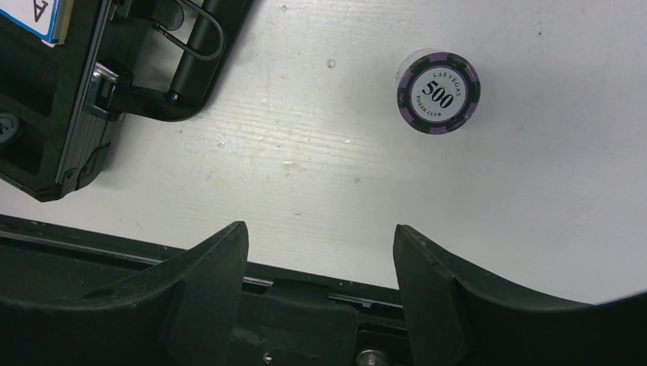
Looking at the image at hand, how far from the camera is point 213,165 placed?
0.281m

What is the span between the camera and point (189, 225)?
30.8 cm

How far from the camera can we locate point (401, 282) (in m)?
0.132

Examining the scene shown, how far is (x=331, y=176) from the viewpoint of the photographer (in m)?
0.269

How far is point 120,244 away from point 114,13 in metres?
0.216

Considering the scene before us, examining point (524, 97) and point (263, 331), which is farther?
point (263, 331)

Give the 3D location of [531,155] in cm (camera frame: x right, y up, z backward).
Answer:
(14.4, 1.9, -23.9)

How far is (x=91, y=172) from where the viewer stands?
0.908ft

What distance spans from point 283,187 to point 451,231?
0.447 ft

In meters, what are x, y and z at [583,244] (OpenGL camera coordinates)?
(0.196, -0.046, -0.256)

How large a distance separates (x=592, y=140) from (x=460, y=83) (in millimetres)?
131

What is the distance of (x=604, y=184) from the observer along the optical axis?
23.8cm

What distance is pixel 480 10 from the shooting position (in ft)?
0.696

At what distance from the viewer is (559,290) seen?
10.79 inches

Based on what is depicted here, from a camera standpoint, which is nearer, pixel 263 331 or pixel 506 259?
pixel 506 259

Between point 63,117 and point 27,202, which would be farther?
point 27,202

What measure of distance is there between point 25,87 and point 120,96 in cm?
7.4

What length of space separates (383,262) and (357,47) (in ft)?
0.557

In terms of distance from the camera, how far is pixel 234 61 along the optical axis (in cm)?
24.7

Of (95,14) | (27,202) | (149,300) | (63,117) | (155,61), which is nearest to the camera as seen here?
(149,300)

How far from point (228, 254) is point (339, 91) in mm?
160

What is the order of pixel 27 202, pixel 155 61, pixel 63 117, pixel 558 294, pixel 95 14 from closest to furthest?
pixel 95 14 < pixel 63 117 < pixel 155 61 < pixel 558 294 < pixel 27 202

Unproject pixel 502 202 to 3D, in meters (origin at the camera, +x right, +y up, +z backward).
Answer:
(0.132, -0.015, -0.255)
